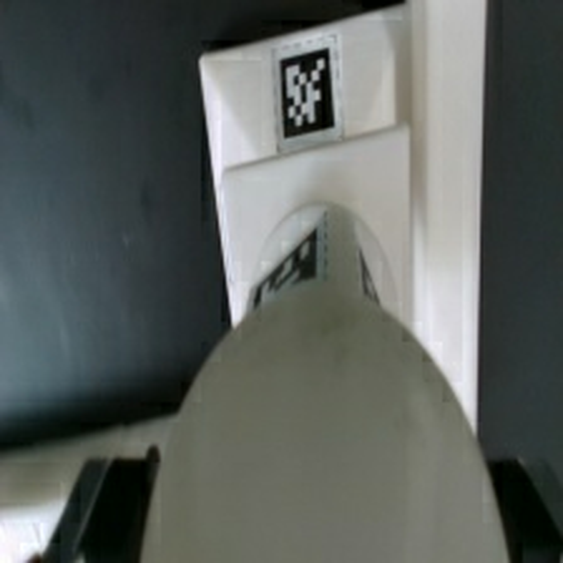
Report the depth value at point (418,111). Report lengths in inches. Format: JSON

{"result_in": 6.2}

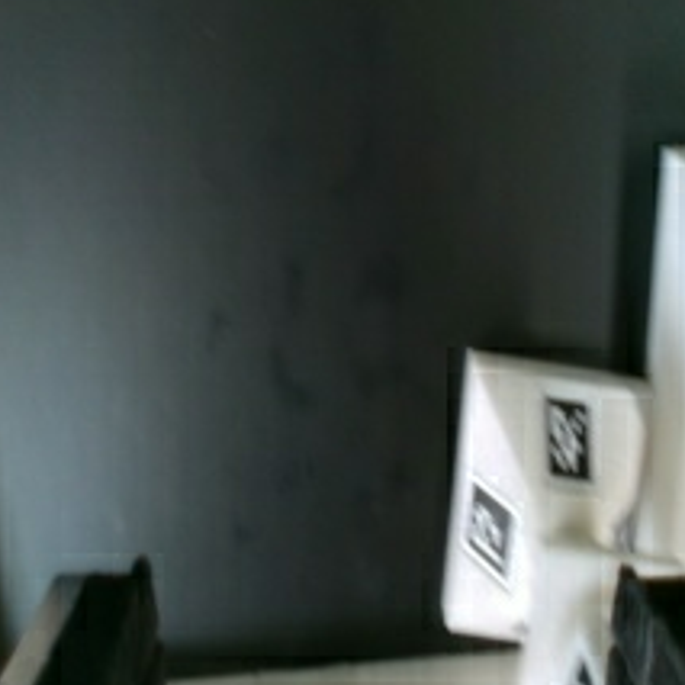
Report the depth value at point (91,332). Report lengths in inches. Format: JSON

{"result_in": 9.4}

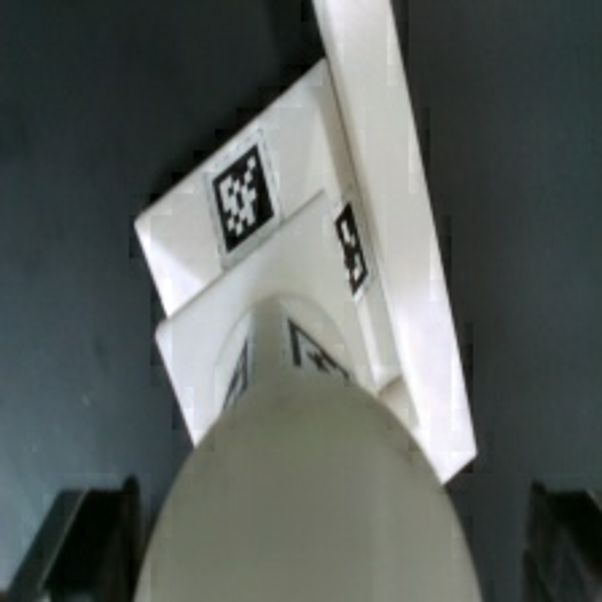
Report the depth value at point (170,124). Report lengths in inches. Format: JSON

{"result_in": 6.9}

